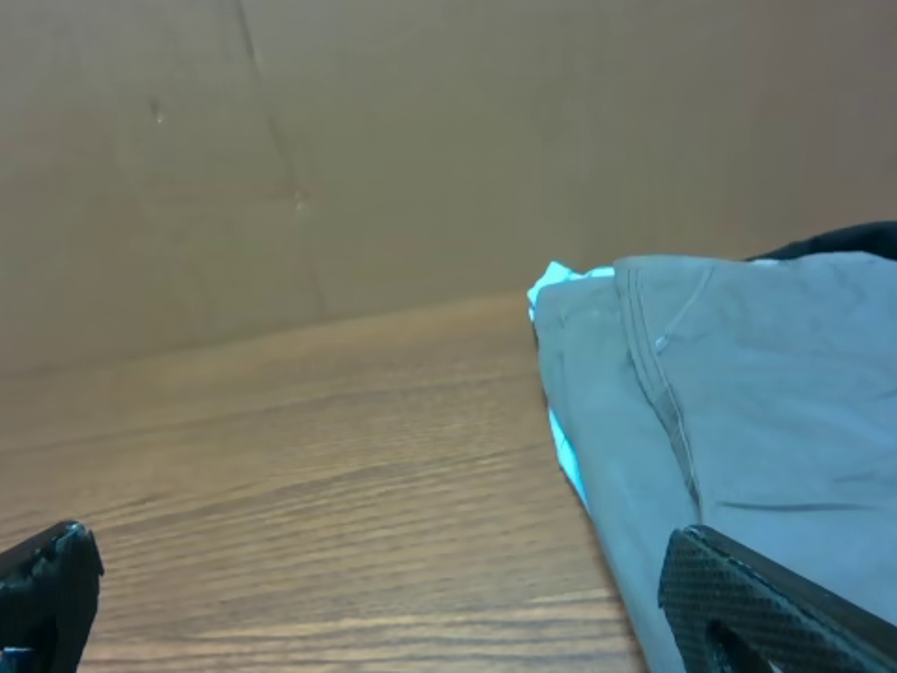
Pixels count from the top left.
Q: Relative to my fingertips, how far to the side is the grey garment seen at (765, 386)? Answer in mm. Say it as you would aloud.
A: Right by two hundred four millimetres
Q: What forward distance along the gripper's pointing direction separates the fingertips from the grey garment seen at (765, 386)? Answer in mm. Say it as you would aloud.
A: Two hundred ten millimetres
